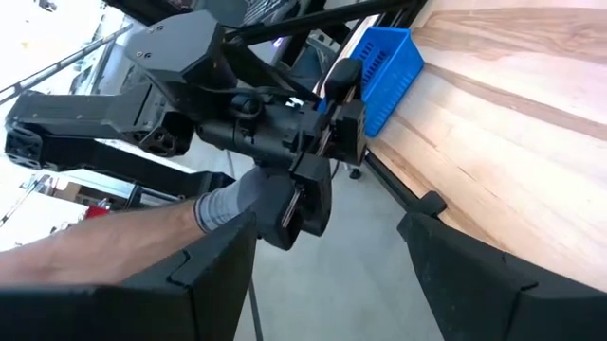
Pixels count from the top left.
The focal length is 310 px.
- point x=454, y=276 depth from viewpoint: 8 centimeters
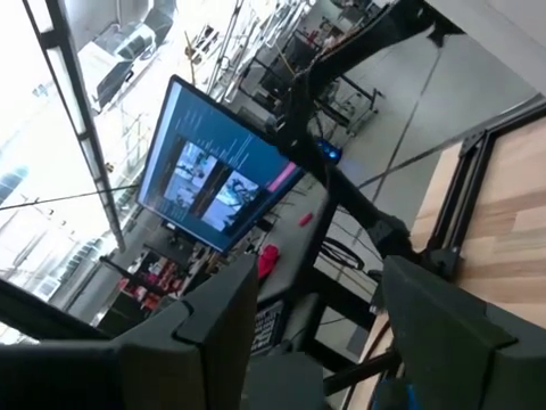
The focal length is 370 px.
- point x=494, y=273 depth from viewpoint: 60 centimeters
